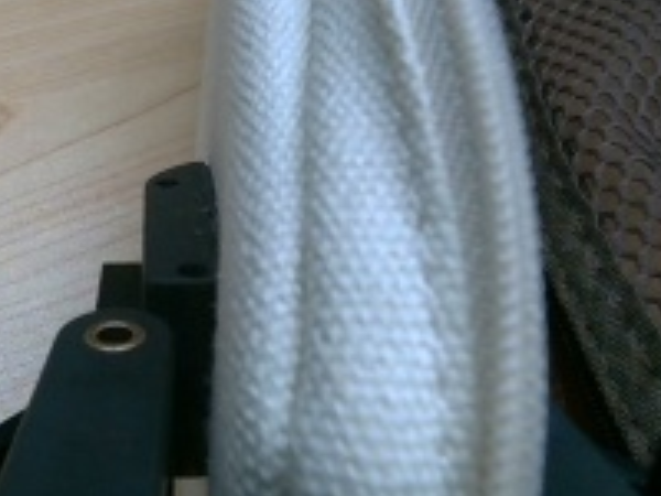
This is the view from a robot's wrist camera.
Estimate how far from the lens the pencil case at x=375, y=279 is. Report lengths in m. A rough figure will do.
Around 0.07 m.
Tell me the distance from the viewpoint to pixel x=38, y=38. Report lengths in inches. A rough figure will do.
About 7 in.
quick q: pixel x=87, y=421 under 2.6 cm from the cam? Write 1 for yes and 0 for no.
0
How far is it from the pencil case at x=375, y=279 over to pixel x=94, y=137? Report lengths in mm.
It comes to 121 mm.
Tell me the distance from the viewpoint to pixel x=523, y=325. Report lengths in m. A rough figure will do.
Roughly 0.07 m.
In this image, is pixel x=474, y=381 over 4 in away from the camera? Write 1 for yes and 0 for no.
0
